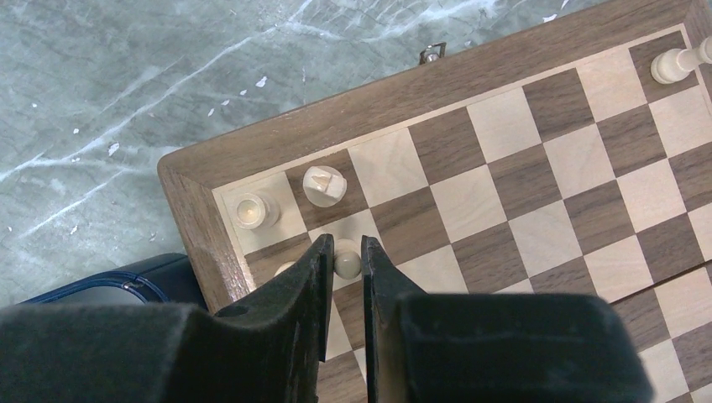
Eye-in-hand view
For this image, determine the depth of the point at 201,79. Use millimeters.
189

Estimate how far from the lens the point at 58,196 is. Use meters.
0.182

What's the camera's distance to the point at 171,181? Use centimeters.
16.4

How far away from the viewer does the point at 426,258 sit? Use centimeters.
17.4

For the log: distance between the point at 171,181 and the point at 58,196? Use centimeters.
7.0

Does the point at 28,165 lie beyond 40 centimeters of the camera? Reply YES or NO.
NO.

